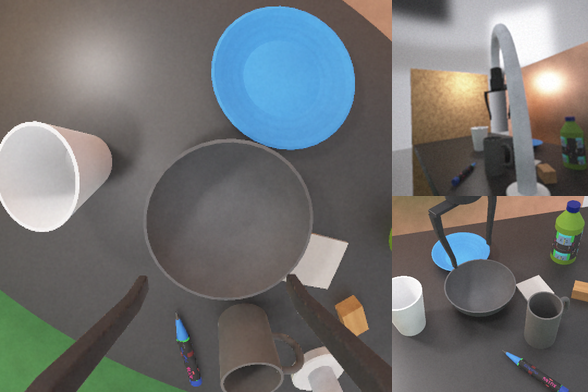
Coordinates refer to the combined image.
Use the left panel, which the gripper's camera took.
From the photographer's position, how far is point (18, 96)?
0.28m

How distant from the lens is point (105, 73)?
270 millimetres

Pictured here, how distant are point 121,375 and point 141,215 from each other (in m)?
0.49

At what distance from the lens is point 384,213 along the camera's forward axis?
0.29m

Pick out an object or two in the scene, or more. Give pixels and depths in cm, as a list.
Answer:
- tile [320,260]: 30.2 cm
- marker [187,353]: 33.0 cm
- cup [48,173]: 26.1 cm
- block [351,315]: 29.4 cm
- bowl [228,219]: 29.7 cm
- mug [252,347]: 24.6 cm

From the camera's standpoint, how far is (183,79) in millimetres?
268

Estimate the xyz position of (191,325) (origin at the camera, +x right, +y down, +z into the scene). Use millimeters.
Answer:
(-8, 171, 338)

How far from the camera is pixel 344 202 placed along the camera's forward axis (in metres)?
0.29

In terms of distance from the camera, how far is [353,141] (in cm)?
27.3

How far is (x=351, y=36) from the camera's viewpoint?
0.799 feet

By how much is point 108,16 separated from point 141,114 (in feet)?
0.41

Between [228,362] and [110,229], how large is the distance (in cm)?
19.6

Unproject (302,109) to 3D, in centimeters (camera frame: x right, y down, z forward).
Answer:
(11.1, -9.2, 26.5)

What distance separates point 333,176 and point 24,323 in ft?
2.27

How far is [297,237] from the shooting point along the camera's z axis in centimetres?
25.8
